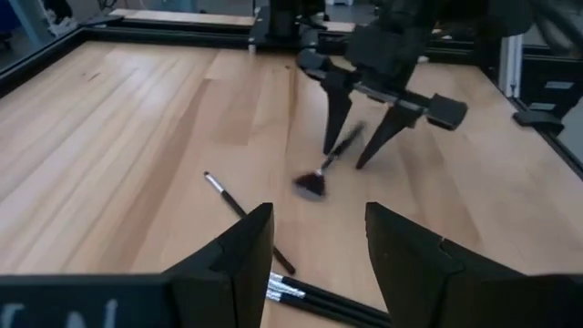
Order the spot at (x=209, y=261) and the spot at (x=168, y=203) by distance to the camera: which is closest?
spot at (x=209, y=261)
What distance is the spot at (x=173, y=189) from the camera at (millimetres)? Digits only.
290
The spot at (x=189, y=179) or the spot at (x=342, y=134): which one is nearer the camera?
spot at (x=189, y=179)
